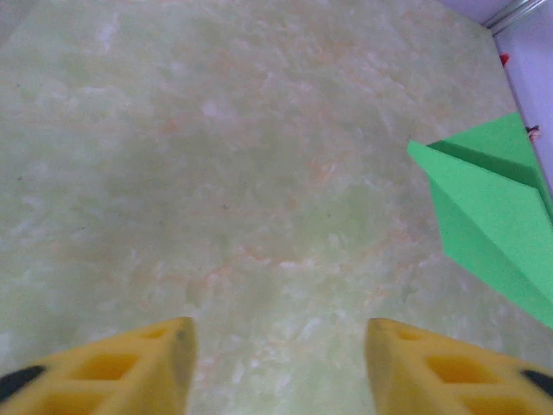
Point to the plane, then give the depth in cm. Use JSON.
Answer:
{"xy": [492, 216], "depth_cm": 26.5}

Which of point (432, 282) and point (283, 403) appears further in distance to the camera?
point (432, 282)

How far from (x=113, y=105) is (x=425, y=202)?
1.161 feet

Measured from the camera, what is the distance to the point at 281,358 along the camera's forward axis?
26.4cm

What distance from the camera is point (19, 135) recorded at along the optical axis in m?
0.218

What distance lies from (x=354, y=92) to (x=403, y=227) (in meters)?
0.170

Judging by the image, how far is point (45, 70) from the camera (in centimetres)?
23.8

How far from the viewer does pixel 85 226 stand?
0.729 ft

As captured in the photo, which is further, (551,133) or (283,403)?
(551,133)

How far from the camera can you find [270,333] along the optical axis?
0.266m

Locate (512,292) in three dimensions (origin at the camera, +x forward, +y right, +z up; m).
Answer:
(0.272, 0.192, -0.069)

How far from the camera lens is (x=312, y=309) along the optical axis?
0.291m

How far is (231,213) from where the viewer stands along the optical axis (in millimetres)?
279

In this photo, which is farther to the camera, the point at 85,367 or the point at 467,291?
the point at 467,291

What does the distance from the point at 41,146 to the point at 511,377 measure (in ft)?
0.872

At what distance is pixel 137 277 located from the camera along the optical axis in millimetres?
229

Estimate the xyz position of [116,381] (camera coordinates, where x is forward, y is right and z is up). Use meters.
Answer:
(0.061, -0.029, -0.031)

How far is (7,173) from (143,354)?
204 millimetres
